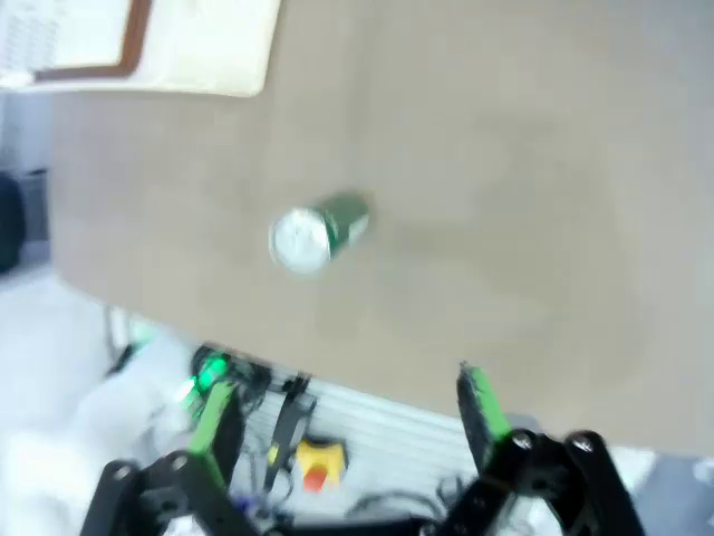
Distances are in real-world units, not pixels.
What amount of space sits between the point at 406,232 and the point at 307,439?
1.613 feet

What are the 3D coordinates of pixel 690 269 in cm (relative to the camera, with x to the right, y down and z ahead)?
(37.9, -0.7, 34.1)

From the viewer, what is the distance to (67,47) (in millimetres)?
436

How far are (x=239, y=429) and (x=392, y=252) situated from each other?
32.1cm

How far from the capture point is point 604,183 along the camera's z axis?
347 millimetres

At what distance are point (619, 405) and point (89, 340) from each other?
1.804m

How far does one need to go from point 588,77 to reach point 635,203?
5.46 inches

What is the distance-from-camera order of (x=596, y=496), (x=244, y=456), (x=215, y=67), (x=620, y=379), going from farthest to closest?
1. (x=244, y=456)
2. (x=620, y=379)
3. (x=215, y=67)
4. (x=596, y=496)

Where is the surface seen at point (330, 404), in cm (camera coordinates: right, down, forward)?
(-4.6, 23.2, 69.5)

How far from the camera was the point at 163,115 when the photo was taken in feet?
1.456

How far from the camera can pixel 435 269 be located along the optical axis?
42.3 cm

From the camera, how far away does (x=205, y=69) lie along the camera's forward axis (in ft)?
0.970

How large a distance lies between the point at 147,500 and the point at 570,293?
423 mm

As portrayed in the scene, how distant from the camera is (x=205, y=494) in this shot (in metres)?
0.082

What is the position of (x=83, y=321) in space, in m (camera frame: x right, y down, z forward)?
(-1.156, 0.192, 1.410)

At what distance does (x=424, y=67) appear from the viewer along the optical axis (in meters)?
0.358

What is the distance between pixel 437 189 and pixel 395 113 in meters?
0.089

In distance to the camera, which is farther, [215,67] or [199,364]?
[199,364]

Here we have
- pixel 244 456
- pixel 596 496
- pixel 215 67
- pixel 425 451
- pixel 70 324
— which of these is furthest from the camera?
pixel 70 324

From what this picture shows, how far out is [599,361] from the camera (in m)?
0.404

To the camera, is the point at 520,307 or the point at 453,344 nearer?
the point at 520,307

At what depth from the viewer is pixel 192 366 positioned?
0.679 meters
